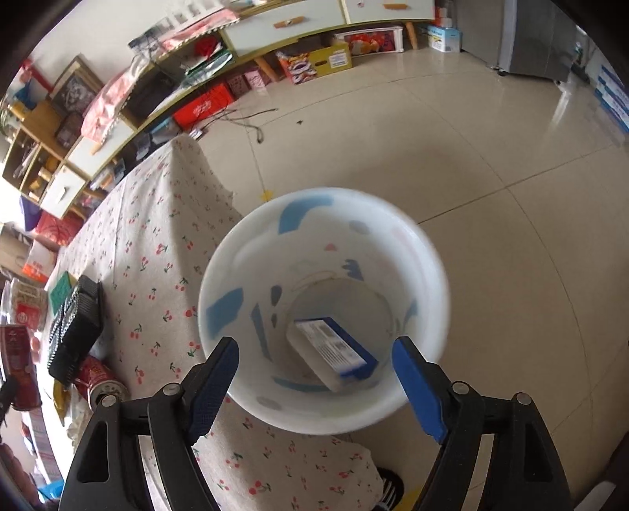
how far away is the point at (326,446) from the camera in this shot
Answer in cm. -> 26.4cm
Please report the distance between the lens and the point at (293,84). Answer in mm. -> 780mm
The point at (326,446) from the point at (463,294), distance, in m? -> 0.367m
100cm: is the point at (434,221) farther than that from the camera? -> nope
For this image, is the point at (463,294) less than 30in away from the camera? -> yep
